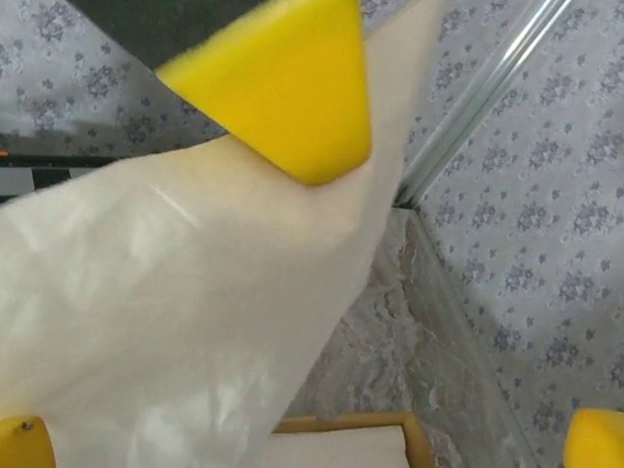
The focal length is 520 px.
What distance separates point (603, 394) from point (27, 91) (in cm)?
77.7

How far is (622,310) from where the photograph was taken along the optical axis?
0.60 metres

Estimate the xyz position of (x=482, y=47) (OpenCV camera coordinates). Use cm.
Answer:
(24.1, -26.5, 74.2)

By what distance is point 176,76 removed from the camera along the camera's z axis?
8.1 cm

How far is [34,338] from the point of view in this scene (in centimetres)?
8.8

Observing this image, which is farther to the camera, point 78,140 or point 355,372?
point 78,140

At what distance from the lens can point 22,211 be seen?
84mm

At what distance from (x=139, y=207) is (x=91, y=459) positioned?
57 mm

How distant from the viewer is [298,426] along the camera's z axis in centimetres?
51.6

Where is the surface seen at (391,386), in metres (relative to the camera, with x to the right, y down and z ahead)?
(0.098, 0.188, 0.641)

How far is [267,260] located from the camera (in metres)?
0.10

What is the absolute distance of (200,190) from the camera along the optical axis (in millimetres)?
96

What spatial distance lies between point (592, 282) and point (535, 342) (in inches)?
4.50

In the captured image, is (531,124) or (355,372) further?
(531,124)

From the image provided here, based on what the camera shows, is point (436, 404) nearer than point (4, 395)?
No

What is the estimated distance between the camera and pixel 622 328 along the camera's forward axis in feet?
1.96

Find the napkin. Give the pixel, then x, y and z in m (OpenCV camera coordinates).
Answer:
[130, 323], at (-0.034, 0.017, 0.096)

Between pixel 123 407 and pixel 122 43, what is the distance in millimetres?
72
